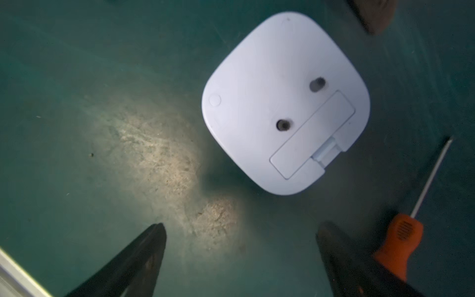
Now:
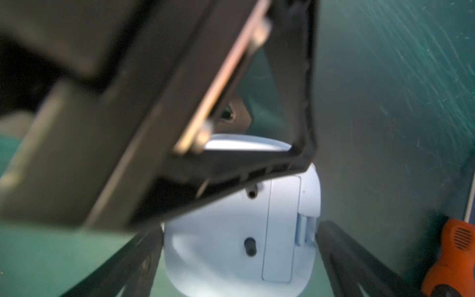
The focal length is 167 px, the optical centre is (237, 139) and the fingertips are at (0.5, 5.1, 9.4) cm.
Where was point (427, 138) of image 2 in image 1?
[394, 136]
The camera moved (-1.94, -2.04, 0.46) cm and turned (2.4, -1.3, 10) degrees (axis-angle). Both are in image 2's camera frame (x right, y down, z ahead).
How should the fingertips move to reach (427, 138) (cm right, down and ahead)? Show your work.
Same point in image 1: (394, 136)
Lens distortion: small
With the camera's turn undone = (394, 136) rotated by (-2.4, 1.3, -10) degrees = (398, 115)
Disparity in x = 398 - 427 = -29 px
Pixels from centre = 398 - 237 = 161 px
Depth = (focal length · move right - pixels from centre · move ahead) / disparity = (167 · (-1.94) - 161 · 0.46) / (-29) = (-323.98 - 74.06) / (-29) = -398.04 / (-29) = 13.7 cm
Right of the camera = (x - centre x) · depth / focal length = (427 - 237) · 13.7 / 167 = 15.6 cm
Down from the camera = (y - centre y) · depth / focal length = (138 - 139) · 13.7 / 167 = -0.1 cm
Offset = (right, down, depth) - fingertips = (15.6, -0.1, 13.7) - (0.5, 5.1, 9.4) = (15.1, -5.2, 4.3) cm
If I closed now, would that point be between the fingertips? no
